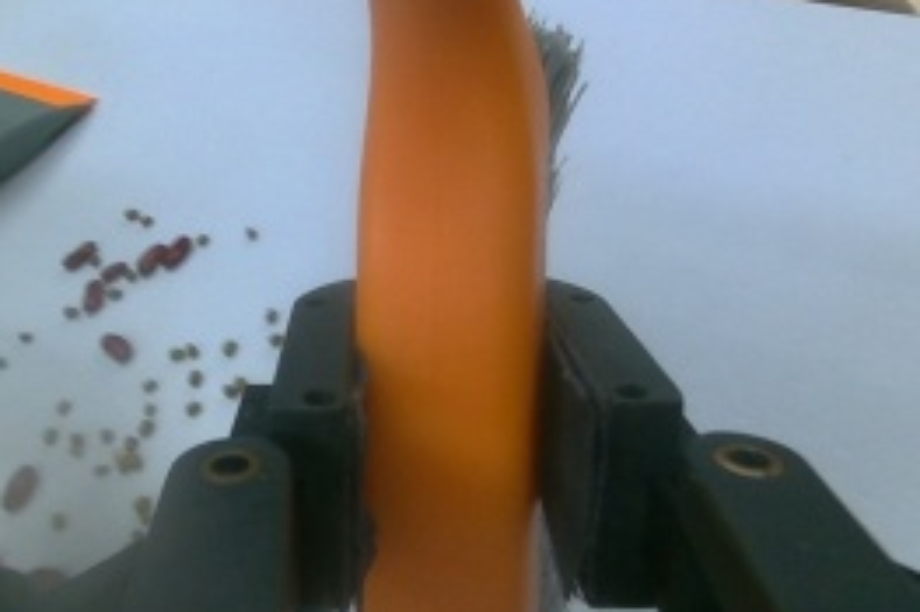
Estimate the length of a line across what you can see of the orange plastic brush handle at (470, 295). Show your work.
Real span ~ 2.1 cm
Endpoints: (359, 299), (541, 294)
Span in pixels = sqrt((541 - 359)**2 + (299 - 294)**2) = 182 px
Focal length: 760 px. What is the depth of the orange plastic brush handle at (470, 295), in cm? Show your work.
Distance = focal length * real span / span in pixels = 760 * 2.1 / 182 = 8.8 cm
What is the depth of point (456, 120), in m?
0.083
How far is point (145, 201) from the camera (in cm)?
34.3
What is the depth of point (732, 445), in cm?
7.2
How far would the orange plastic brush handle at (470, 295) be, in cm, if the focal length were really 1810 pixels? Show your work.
Distance = focal length * real span / span in pixels = 1810 * 2.1 / 182 = 20.9 cm
